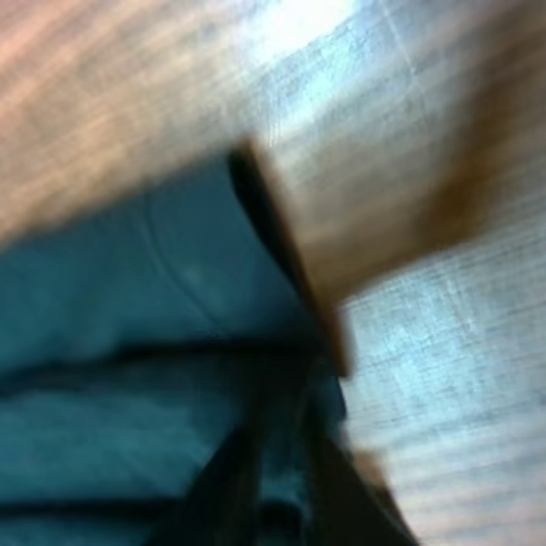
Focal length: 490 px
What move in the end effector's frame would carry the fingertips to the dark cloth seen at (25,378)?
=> 0.077 m left / 0.021 m down / 0.050 m forward
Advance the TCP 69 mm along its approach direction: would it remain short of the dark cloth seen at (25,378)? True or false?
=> false
